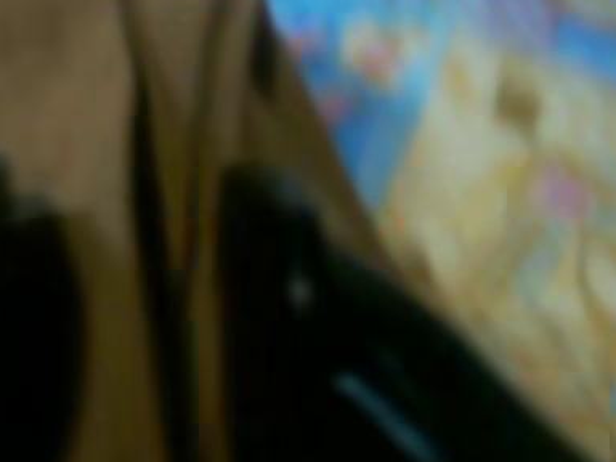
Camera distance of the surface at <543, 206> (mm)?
Roughly 150 millimetres.

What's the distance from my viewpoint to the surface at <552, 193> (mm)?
Approximately 151 millimetres.

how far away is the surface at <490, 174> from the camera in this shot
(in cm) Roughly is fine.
15 centimetres, roughly.

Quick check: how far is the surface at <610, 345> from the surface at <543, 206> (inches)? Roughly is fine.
Best guess: 1 inch.

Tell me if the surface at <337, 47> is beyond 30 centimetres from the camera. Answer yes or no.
No

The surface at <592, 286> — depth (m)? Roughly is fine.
The camera is 0.15 metres from the surface at <592, 286>.

